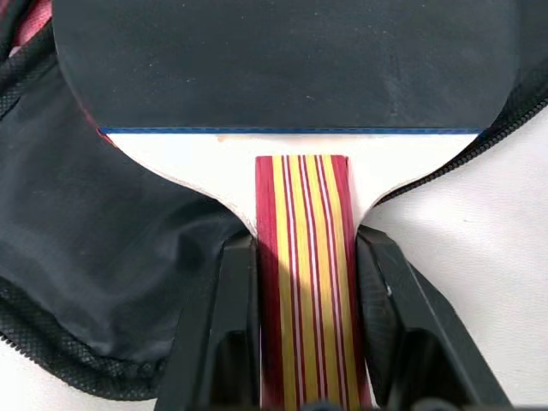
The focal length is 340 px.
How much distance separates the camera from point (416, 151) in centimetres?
9.9

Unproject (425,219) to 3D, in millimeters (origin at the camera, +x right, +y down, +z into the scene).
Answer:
(56, 5, 120)

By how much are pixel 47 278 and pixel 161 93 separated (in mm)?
65

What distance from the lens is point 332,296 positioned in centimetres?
7.5

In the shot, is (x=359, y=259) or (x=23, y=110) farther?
(x=23, y=110)

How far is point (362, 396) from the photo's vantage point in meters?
0.073

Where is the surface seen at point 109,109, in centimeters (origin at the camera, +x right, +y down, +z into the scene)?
(-4.5, -2.7, 9.4)

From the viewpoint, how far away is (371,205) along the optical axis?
0.093 m

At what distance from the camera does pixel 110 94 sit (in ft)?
0.311

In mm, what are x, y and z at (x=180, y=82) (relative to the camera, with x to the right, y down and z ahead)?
(-26, -36, 98)

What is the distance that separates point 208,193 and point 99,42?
0.055 metres

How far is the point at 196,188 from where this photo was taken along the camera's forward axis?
0.093m

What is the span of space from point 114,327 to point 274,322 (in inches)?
2.07

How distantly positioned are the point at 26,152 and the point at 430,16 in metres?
0.138

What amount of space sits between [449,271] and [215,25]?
4.40 inches

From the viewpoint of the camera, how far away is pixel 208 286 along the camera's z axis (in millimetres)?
68

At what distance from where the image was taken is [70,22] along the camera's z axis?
0.097 metres

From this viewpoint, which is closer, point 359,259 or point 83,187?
point 359,259

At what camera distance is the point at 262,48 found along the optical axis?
3.99 inches

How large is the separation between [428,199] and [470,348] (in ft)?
0.240
